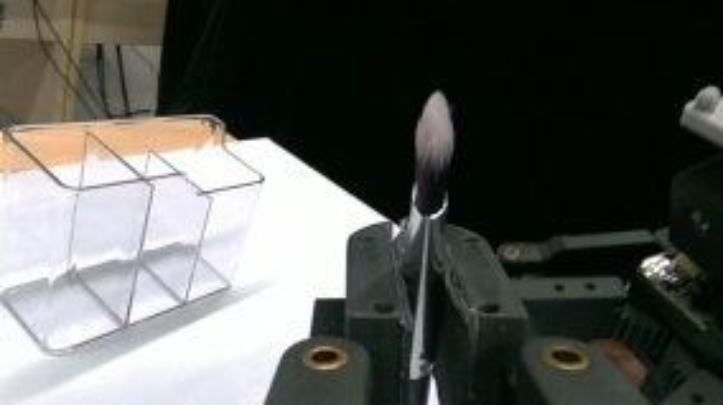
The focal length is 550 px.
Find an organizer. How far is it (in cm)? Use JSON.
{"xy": [123, 227], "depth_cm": 26.7}
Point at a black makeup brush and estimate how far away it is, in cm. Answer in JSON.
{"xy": [434, 143], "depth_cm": 8.1}
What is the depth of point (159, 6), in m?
1.611
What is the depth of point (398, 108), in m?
1.181
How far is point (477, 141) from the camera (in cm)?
109.7
